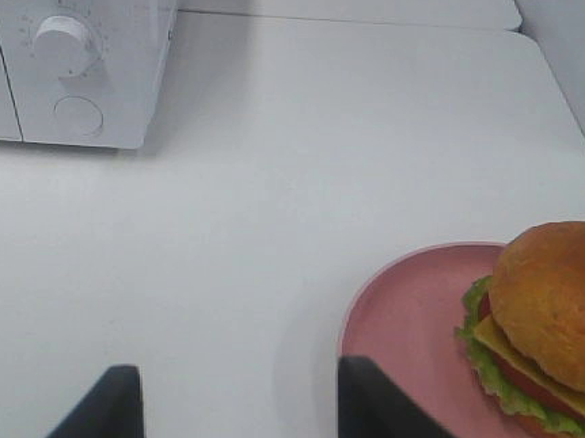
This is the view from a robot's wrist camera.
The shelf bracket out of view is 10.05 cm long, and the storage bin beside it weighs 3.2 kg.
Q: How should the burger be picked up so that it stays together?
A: Grip it gently around the sides and keep it level so the layers don't slide apart.
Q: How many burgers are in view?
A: There is one burger in view.
Q: Compute the distance along the gripper's forward axis from the finger tips to the pink plate @ (409,322).
A: About 27.9 centimeters.
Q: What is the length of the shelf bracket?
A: 10.05 cm
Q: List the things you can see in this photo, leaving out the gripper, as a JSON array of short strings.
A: ["burger", "pink plate", "white table", "grey box-like object with a round knob"]
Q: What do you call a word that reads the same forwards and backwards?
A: A word that reads the same in both directions is called a palindrome.
Q: Which direction and how far sideways to align the fingertips with the pink plate @ (409,322)?
A: 11.7 centimeters right.
